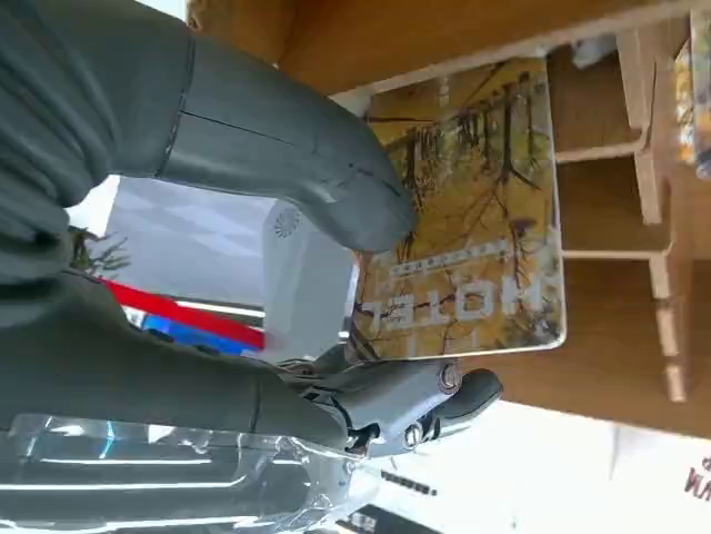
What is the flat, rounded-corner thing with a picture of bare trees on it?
A hotel key card
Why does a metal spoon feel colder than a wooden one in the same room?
Metal conducts heat away from your hand faster than wood does.
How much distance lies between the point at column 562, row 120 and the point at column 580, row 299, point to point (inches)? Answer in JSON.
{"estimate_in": 3.7}
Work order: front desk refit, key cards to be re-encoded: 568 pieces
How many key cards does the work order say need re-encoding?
568 pieces
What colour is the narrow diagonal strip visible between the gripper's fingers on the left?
Red
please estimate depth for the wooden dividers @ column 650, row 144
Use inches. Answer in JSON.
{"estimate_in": 3.4}
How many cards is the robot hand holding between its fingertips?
One
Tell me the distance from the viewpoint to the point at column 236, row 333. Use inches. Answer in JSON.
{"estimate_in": 46.2}
